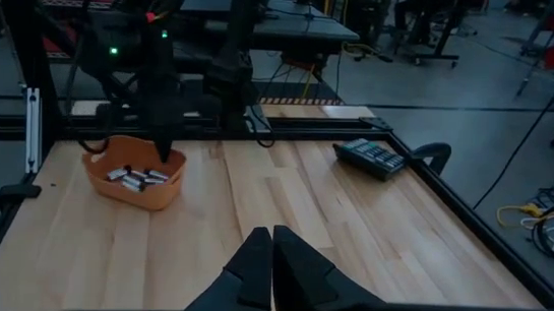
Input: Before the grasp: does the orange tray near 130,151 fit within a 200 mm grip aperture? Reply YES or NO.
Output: YES
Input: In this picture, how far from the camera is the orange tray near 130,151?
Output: 559 mm
